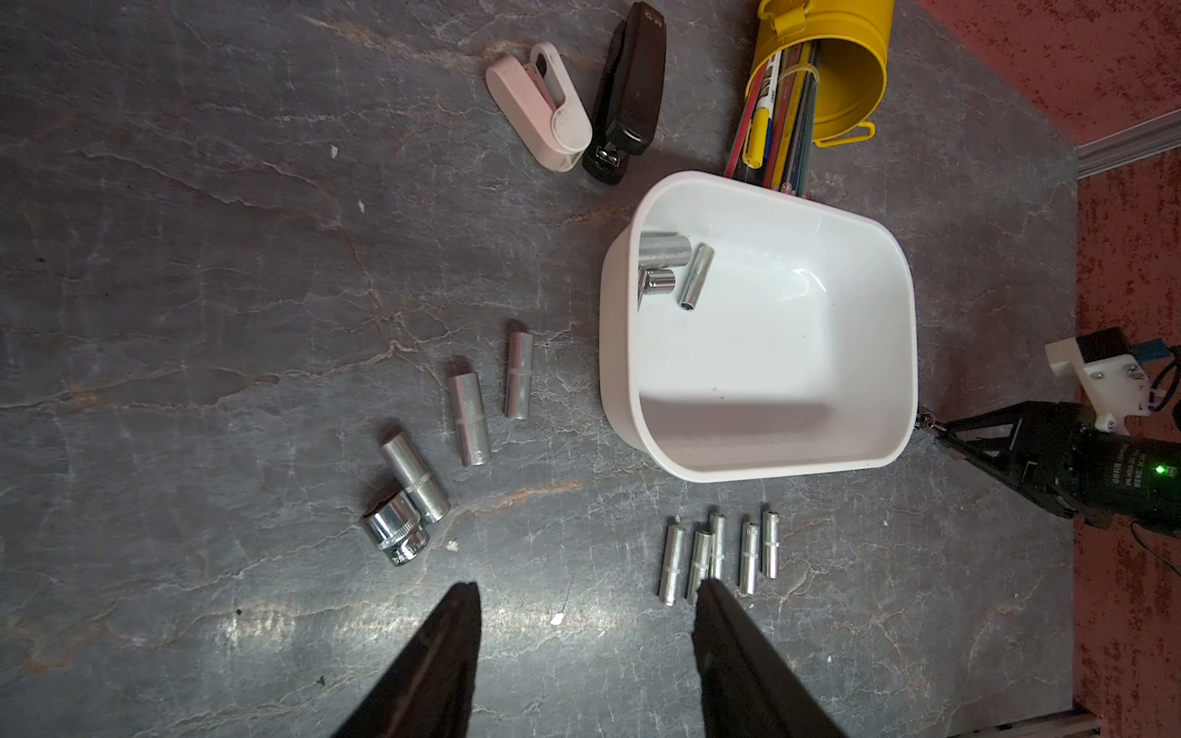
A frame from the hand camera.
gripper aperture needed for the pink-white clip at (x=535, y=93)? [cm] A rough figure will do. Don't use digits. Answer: Four centimetres
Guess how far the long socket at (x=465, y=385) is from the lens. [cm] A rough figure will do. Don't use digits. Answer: Twenty-three centimetres
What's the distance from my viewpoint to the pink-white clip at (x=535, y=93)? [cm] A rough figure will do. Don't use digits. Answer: Twenty-five centimetres
